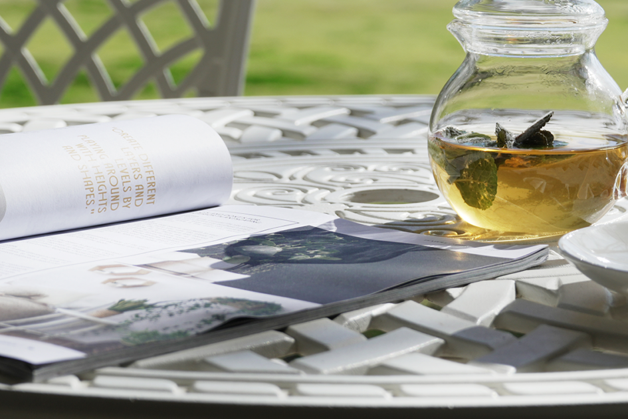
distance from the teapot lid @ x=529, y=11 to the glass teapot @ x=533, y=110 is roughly 0.052 meters
